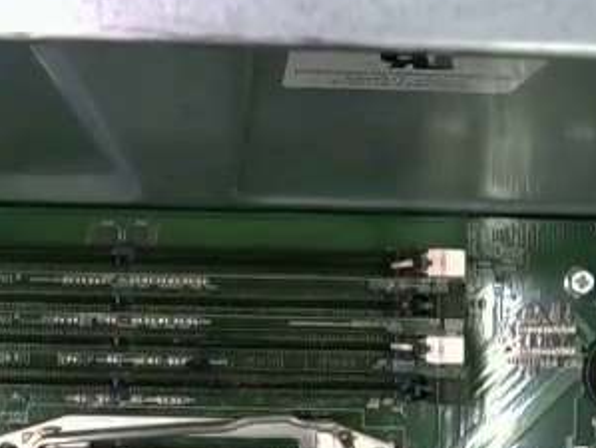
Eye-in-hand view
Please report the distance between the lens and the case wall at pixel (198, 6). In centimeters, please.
Roughly 5.5cm.
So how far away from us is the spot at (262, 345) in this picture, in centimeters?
Maybe 19.9cm.
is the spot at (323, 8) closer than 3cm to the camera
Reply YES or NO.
NO
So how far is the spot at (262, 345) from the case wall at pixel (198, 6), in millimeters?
I get 151mm.
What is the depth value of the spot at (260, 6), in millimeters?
I'd say 56mm.
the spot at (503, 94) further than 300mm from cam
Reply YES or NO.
NO
